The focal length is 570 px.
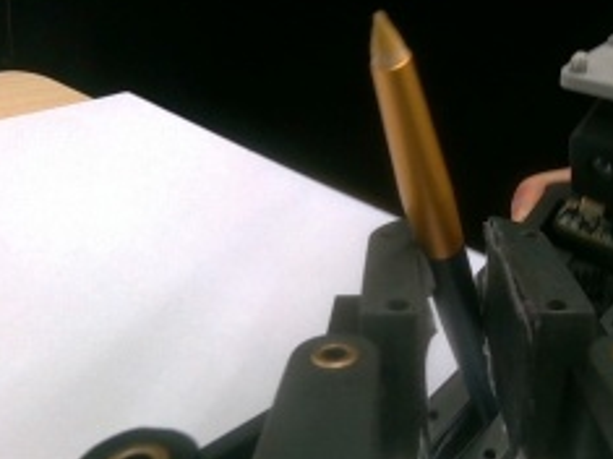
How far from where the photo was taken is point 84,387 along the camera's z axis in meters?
0.254

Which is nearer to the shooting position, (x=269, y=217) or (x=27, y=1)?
(x=269, y=217)

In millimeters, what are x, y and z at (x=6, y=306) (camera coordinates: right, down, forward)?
(-134, 35, 281)

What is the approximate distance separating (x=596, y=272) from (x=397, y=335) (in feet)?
0.438

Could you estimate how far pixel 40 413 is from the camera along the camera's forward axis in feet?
0.779

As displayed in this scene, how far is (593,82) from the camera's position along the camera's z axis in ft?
0.526

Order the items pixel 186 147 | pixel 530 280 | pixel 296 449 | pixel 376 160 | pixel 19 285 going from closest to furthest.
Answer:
pixel 296 449 < pixel 530 280 < pixel 19 285 < pixel 186 147 < pixel 376 160

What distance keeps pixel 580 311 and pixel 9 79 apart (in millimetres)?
570

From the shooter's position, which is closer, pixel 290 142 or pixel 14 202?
pixel 14 202

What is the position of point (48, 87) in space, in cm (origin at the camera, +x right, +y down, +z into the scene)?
(-22.6, -12.7, 54.7)

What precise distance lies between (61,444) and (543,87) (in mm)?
980

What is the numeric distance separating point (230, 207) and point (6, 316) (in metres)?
0.173

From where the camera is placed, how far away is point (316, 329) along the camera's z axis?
0.328 metres

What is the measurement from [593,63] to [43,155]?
1.154 feet

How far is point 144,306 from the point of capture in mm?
306

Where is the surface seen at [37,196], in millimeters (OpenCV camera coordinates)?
(-155, -19, 361)

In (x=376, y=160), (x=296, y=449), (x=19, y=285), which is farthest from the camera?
(x=376, y=160)

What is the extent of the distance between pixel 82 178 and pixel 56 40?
3.819 feet

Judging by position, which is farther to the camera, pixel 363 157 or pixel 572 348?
pixel 363 157

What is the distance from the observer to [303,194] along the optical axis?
0.471 meters

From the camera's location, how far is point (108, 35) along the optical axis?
133.9cm

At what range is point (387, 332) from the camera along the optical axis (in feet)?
0.245

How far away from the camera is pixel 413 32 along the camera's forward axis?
104.5 cm
